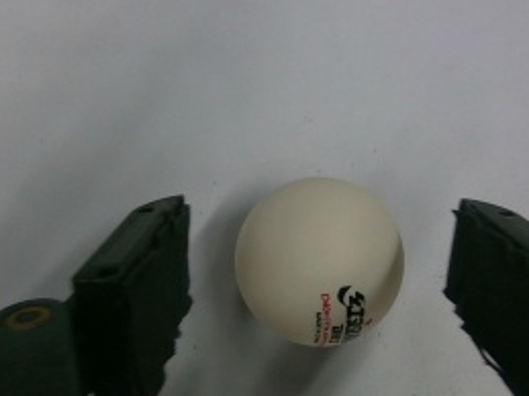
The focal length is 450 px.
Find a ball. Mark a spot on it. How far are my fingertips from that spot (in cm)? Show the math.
Where the fingertips would meet: at (317, 244), depth ≈ 11.4 cm
Ball: at (317, 262), depth ≈ 8.9 cm
Ahead = object depth - fingertip depth = 8.9 - 11.4 = -2.5 cm
Right of the fingertips ≈ -0.2 cm
Down from the fingertips ≈ 0.2 cm
Total distance = √(ahead² + right² + down²) = √((-2.5)² + (-0.2)² + 0.2²) = 2.5 cm
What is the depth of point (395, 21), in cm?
14.2
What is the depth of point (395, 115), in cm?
13.7
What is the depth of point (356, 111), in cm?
13.6
